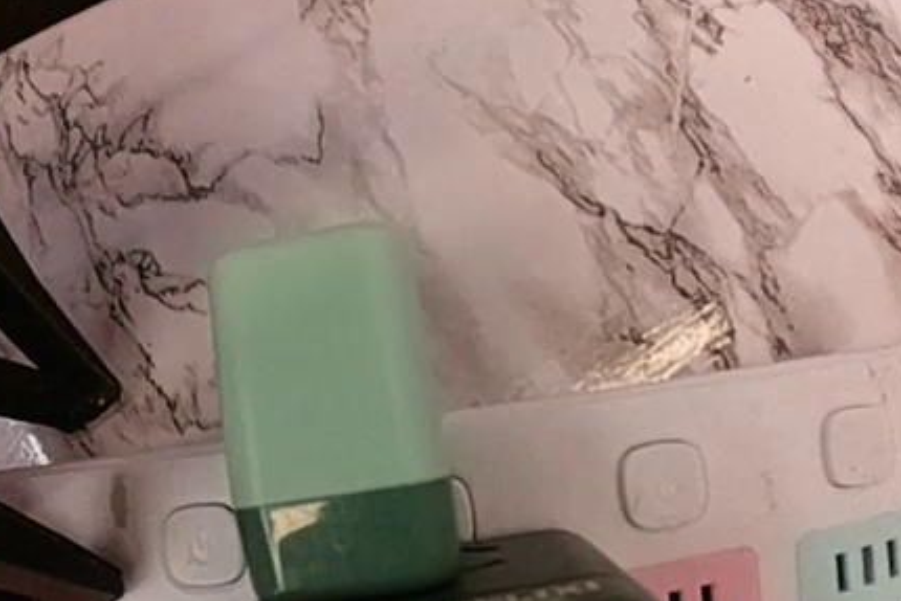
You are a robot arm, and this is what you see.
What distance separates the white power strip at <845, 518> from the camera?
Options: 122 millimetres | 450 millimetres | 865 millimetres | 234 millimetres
122 millimetres

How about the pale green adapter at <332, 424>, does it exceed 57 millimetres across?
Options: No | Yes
No

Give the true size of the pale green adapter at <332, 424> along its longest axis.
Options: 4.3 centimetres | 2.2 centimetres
4.3 centimetres

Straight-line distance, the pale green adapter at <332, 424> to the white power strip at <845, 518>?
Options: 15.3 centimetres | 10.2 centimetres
10.2 centimetres

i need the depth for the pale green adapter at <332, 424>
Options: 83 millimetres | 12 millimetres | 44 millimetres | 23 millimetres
83 millimetres

